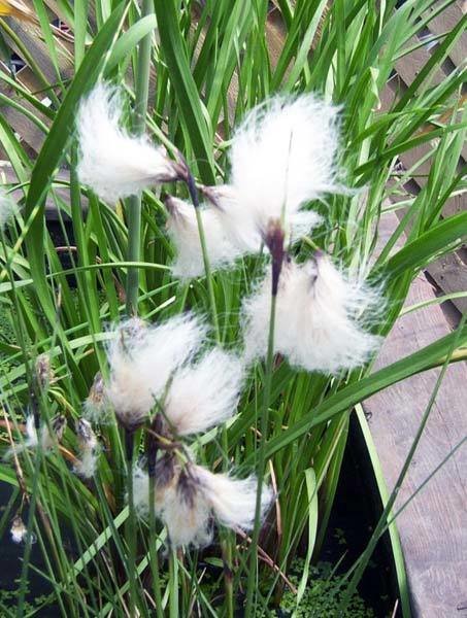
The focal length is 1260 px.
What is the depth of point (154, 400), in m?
0.362
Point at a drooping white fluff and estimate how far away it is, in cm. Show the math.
Pixel: (279, 167)
Endpoints: (236, 241), (319, 101)
Span in the image = sqrt((319 - 236)^2 + (241 - 101)^2) = 163 px
Real span: about 4.8 cm
Distance from the camera = focal length * real span / span in the image = 1260 * 4.8 / 163 = 37.1 cm
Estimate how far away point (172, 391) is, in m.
0.365
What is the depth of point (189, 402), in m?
0.364
